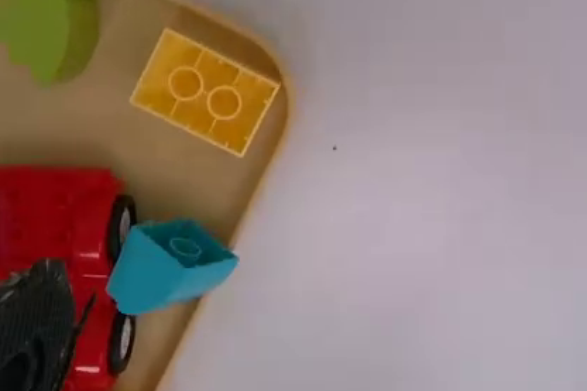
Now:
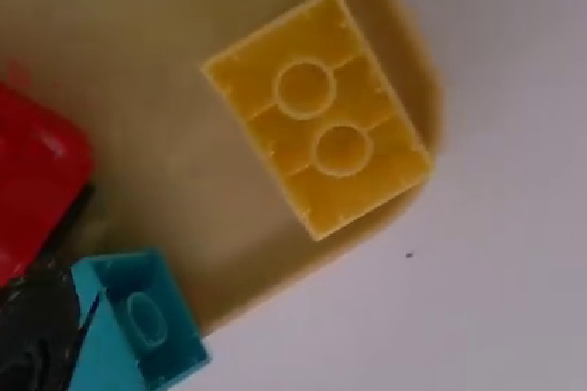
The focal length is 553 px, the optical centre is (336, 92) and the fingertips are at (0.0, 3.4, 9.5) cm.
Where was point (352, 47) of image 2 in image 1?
[195, 49]
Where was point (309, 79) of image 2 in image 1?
[187, 77]
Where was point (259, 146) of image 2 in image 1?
[183, 125]
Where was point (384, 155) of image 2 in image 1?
[247, 93]
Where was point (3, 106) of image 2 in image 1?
[61, 177]
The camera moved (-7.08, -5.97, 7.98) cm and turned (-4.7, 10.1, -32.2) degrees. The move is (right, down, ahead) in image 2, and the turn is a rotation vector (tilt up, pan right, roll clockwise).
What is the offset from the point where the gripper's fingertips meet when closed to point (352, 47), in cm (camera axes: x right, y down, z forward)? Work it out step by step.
Match in image 1: (195, 49)
Lens distortion: small
With the camera's turn undone = (195, 49) rotated by (4.7, -10.1, 32.2) degrees = (150, -100)
Shift in x = 150 - 352 = -202 px
Pixels from centre = 150 - 336 = -186 px
Depth = (focal length * move right - pixels from centre * move ahead) / shift = (553 * (-7.08) - (-186) * 7.98) / (-202) = (-3915.24 - (-1484.28)) / (-202) = -2430.96 / (-202) = 12.0 cm
Right of the camera = (x - centre x) * depth / focal length = (352 - 336) * 12.0 / 553 = 0.3 cm
Down from the camera = (y - centre y) * depth / focal length = (47 - 92) * 12.0 / 553 = -1.0 cm
From the fingertips = (right, down, depth) - fingertips = (0.3, -1.0, 12.0) - (0.0, 3.4, 9.5) = (0.3, -4.4, 2.5) cm
Between the fingers? no
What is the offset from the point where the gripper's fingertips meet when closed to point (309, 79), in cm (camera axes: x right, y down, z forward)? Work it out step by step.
Match in image 1: (187, 77)
Lens distortion: small
With the camera's turn undone = (187, 77) rotated by (4.7, -10.1, 32.2) degrees = (126, -80)
Shift in x = 126 - 309 = -183 px
Pixels from centre = 126 - 336 = -210 px
Depth = (focal length * move right - pixels from centre * move ahead) / shift = (553 * (-7.08) - (-210) * 7.98) / (-183) = (-3915.24 - (-1675.8)) / (-183) = -2239.44 / (-183) = 12.2 cm
Right of the camera = (x - centre x) * depth / focal length = (309 - 336) * 12.2 / 553 = -0.6 cm
Down from the camera = (y - centre y) * depth / focal length = (79 - 92) * 12.2 / 553 = -0.3 cm
From the fingertips = (right, down, depth) - fingertips = (-0.6, -0.3, 12.2) - (0.0, 3.4, 9.5) = (-0.6, -3.7, 2.7) cm
Between the fingers? no
